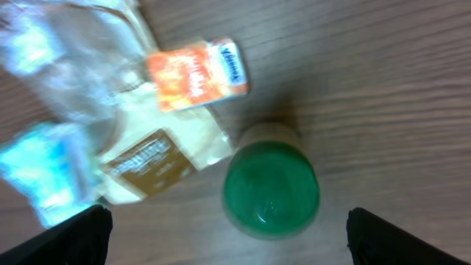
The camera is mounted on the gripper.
**Question:** The green-lidded container at <270, 197> left of the gripper? Answer yes or no.
**Answer:** No.

**Question:** The orange packet at <196, 72> left of the gripper? Answer yes or no.
**Answer:** Yes.

**Question:** In the wrist cam, what up/down offset separates the end effector's pointing axis from the orange packet at <196, 72>?
**Answer:** 3.2cm up.

